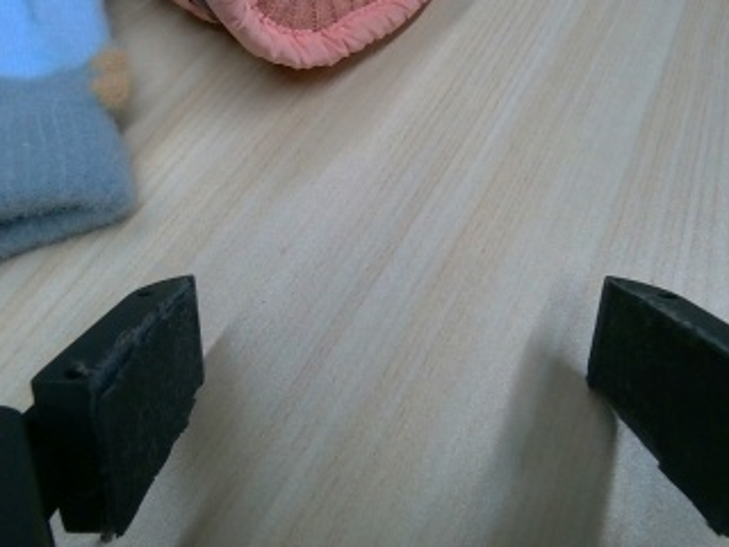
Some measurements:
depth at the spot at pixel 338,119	5.3 inches
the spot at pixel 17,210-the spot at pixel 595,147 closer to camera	The spot at pixel 17,210
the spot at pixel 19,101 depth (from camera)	4.7 inches
